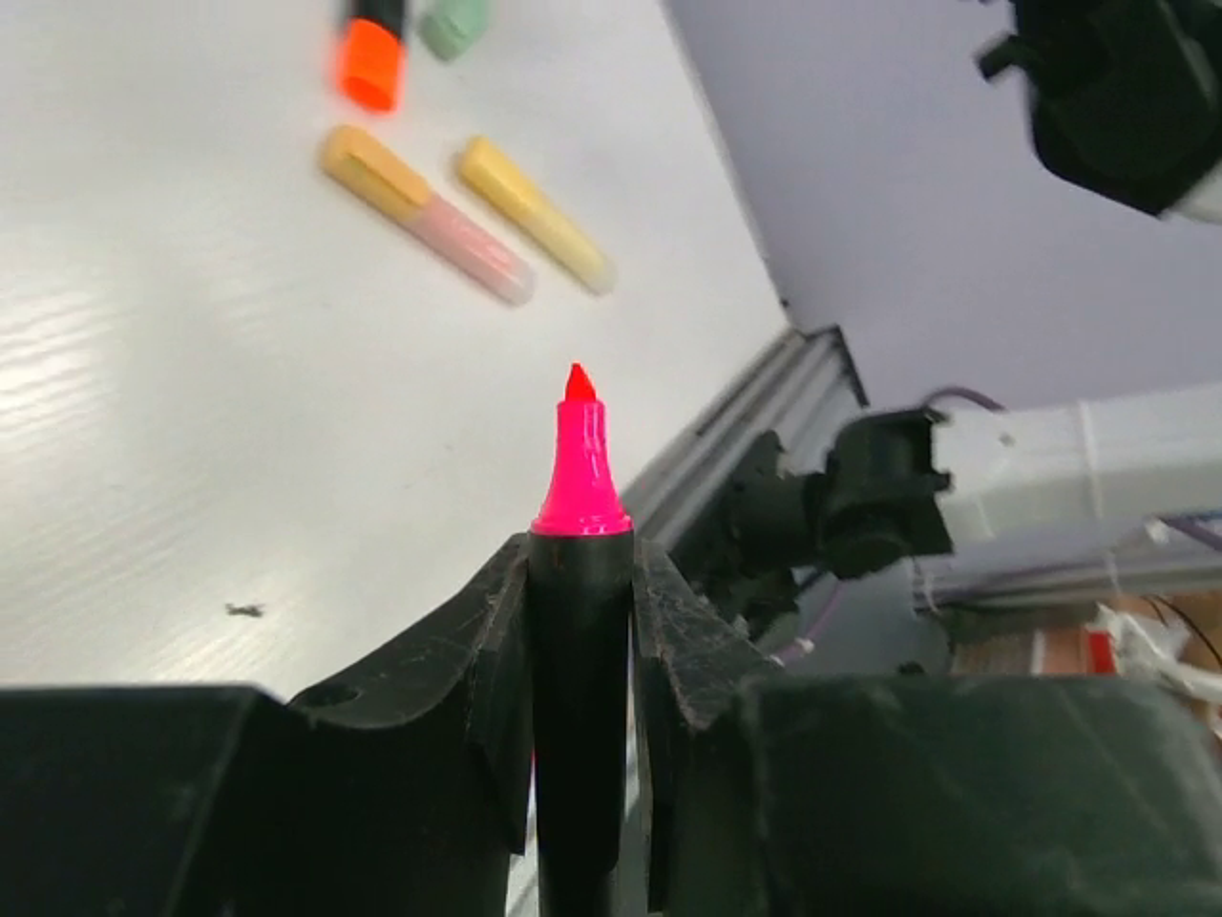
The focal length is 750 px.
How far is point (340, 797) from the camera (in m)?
0.037
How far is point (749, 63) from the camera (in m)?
0.644
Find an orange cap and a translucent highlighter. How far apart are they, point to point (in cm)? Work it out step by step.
Orange cap: pixel (371, 56), depth ≈ 32.6 cm
Translucent highlighter: pixel (358, 161), depth ≈ 30.9 cm
Offset across the image ≈ 5.3 cm
Depth offset = 32.6 - 30.9 = 1.7 cm
Straight-line distance = sqrt(offset across the image^2 + depth offset^2) = sqrt(5.3^2 + 1.7^2) = 5.6 cm
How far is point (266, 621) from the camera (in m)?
0.259
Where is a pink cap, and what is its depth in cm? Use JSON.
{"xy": [583, 505], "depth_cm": 12.0}
